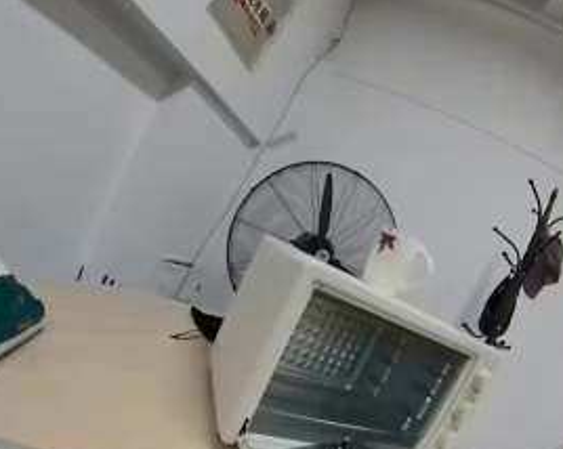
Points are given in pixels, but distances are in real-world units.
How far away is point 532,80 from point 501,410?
6.528 ft

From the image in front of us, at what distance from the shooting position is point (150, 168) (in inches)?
52.45

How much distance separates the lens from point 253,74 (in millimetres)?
1507

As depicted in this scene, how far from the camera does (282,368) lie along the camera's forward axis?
600 millimetres

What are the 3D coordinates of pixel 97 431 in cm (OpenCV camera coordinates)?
(-21.2, 21.4, 28.3)

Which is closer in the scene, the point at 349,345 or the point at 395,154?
the point at 349,345

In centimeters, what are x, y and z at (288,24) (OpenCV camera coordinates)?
(1.4, -102.0, 154.9)

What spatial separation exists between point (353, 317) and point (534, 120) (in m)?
1.809

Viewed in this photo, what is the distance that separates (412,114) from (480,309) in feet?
3.802

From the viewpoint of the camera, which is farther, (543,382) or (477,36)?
(477,36)

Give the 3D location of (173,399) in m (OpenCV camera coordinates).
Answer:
(-0.162, 0.242, 0.403)

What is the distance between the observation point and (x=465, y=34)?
173.7 centimetres

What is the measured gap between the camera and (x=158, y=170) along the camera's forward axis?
1.377m

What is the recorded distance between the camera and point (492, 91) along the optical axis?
5.364 ft

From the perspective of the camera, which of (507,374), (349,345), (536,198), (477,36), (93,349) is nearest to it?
(93,349)

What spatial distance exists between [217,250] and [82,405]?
1.539 m

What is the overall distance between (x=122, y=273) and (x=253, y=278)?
1.144m

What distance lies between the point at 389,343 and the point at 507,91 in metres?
1.841

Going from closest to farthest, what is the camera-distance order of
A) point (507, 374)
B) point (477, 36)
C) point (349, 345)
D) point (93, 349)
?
point (93, 349) → point (349, 345) → point (507, 374) → point (477, 36)

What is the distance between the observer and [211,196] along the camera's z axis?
174.2cm

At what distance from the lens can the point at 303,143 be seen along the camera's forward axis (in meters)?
1.843

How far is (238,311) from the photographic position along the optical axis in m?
0.491

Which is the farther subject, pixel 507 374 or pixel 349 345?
pixel 507 374
